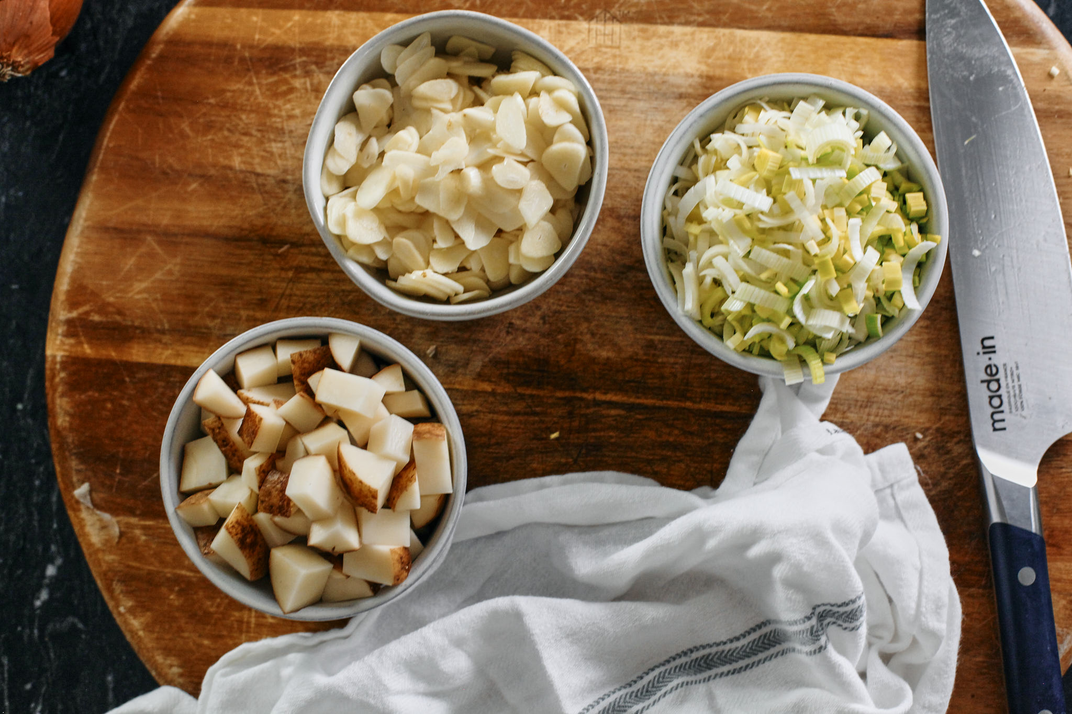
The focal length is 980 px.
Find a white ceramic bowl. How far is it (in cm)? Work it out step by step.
Position in the image: (192, 430)
Opposite edges: (164, 505), (456, 420)
Apparent span = √((456 − 164)² + (505 − 420)²) = 304 px
Actual span ≈ 10.9 cm
Distance = focal length × actual span ÷ apparent span = 980 × 10.9 ÷ 304 = 35.1 cm
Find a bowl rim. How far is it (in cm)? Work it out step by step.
Position in the image: (579, 228)
Opposite edges: (455, 318), (463, 10)
Apparent span = √((463 − 455)² + (318 − 10)²) = 308 px
Actual span ≈ 11.0 cm
Distance = focal length × actual span ÷ apparent span = 980 × 11.0 ÷ 308 = 35.0 cm
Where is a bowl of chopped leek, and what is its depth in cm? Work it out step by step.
Position in the image: (793, 226)
Opposite edges: (673, 129), (913, 323)
Apparent span = √((913 − 673)² + (323 − 129)²) = 309 px
Actual span ≈ 11.0 cm
Distance = focal length × actual span ÷ apparent span = 980 × 11.0 ÷ 309 = 34.9 cm
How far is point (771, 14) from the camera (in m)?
0.40
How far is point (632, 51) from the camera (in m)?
0.39
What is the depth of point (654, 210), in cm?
36.0
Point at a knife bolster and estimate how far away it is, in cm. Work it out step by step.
Position in the image: (1010, 502)
Opposite edges: (979, 474), (1041, 529)
Apparent span = √((1041 − 979)² + (529 − 474)²) = 83 px
Actual span ≈ 3.2 cm
Distance = focal length × actual span ÷ apparent span = 980 × 3.2 ÷ 83 = 37.8 cm
